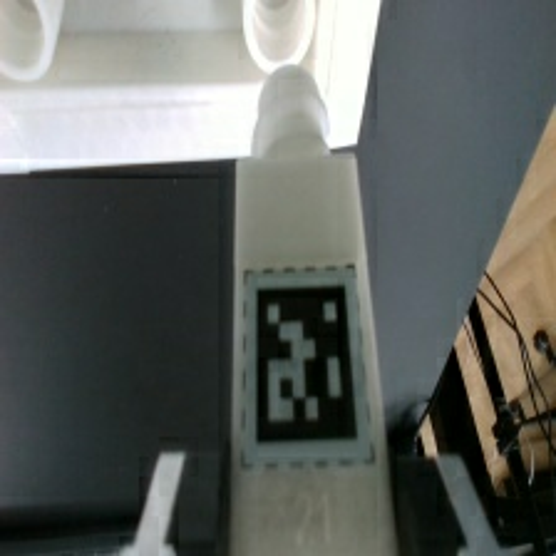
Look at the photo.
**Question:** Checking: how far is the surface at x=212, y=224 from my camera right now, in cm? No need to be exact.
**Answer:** About 27 centimeters

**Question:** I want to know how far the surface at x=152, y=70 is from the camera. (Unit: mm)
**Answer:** About 188 millimeters

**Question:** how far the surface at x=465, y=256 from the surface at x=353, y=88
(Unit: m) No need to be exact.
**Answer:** About 0.17 meters

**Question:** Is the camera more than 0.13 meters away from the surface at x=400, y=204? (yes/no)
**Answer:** Yes

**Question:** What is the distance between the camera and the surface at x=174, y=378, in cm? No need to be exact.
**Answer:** About 34 centimeters

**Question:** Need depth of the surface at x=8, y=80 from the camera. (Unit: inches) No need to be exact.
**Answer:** About 7 inches

